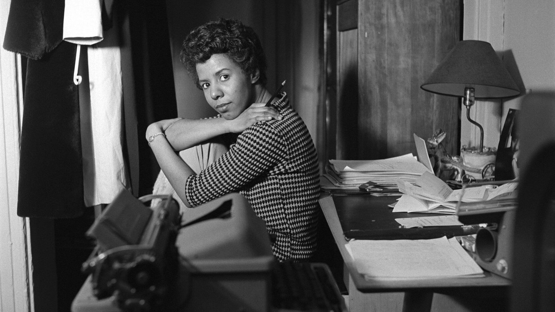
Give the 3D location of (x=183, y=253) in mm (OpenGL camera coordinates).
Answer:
(-164, -170, -878)

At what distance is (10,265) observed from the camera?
2.04m

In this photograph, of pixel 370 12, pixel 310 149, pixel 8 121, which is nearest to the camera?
pixel 310 149

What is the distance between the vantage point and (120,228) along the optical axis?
0.82 m

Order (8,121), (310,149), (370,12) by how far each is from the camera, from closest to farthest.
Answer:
(310,149) → (8,121) → (370,12)

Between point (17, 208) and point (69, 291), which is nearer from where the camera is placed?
point (17, 208)

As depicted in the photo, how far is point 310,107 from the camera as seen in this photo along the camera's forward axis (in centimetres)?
404

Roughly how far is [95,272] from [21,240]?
1.48 metres

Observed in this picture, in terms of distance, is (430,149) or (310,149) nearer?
(310,149)

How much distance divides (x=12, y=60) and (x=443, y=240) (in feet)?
5.64

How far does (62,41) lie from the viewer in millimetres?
1854

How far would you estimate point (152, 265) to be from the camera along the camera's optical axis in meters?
0.77

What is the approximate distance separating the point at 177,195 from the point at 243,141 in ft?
1.20

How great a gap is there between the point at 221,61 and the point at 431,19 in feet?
4.12

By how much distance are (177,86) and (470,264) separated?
2.96m

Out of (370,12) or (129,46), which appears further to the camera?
(370,12)

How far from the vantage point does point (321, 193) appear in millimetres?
2014

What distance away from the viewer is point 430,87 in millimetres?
2355

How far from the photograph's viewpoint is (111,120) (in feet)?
6.49

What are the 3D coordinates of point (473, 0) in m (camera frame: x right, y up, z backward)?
(0.95, 0.76, -2.44)

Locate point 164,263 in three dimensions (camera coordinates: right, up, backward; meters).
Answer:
(-0.18, -0.17, -0.79)

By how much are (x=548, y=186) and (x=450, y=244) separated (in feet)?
2.30

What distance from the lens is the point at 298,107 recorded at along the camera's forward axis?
4051 mm
